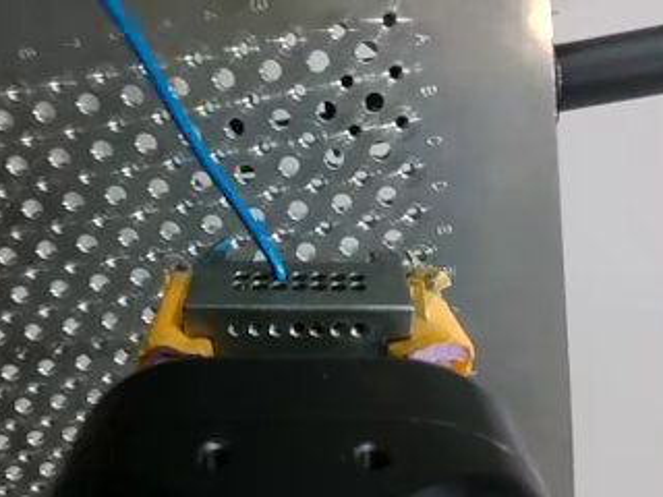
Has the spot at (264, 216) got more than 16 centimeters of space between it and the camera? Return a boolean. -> True
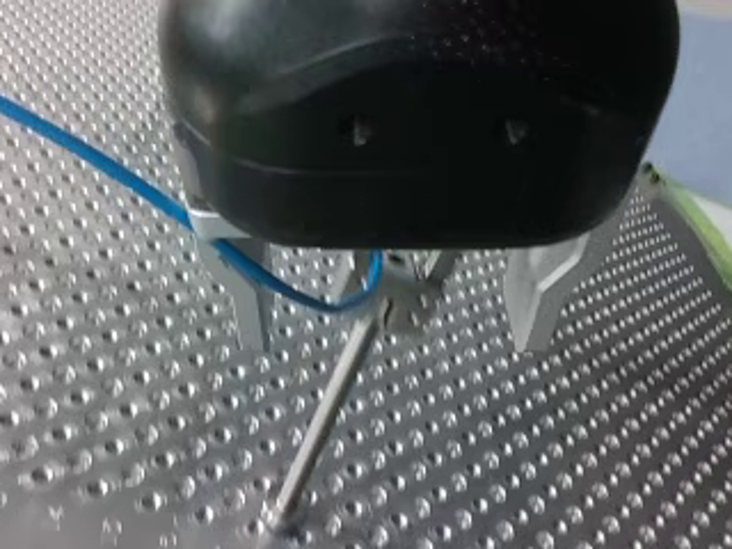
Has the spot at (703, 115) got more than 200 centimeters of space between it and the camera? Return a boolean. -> False
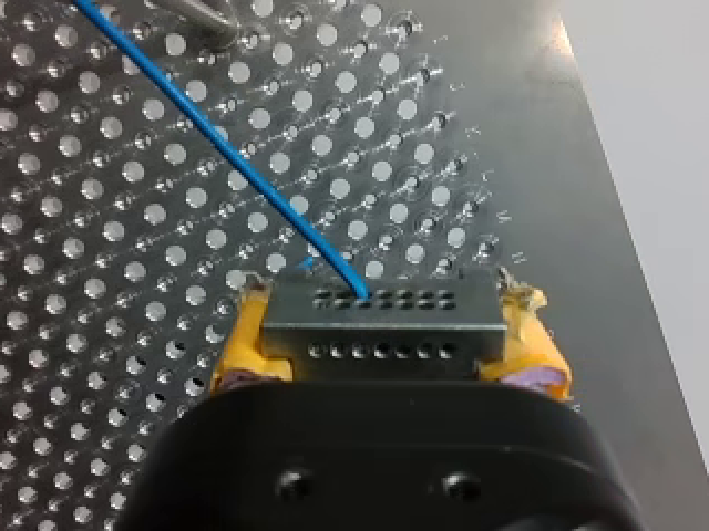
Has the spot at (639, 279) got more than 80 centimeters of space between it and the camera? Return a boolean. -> False
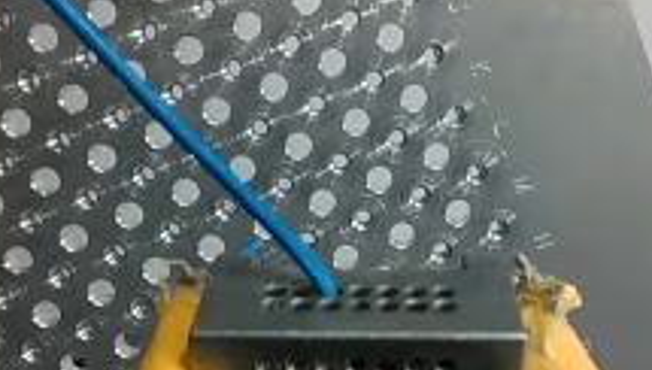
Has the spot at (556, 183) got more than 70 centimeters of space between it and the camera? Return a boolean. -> False
